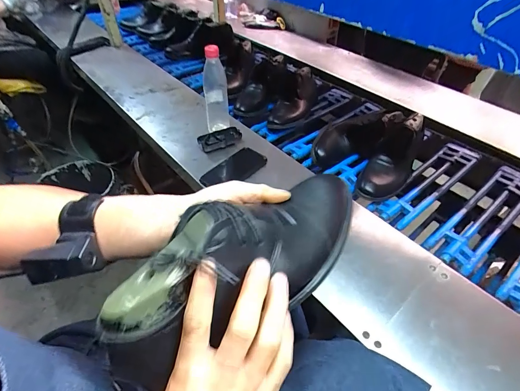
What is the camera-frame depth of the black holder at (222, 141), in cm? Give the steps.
Edge pixels: (200, 145), (241, 133)
Actual span across the view: about 11.1 cm
Span in pixels = sqrt((241 - 200)^2 + (145 - 133)^2) = 43 px
Focal length: about 310 px
Depth = focal length * actual span / span in pixels = 310 * 11.1 / 43 = 80.0 cm
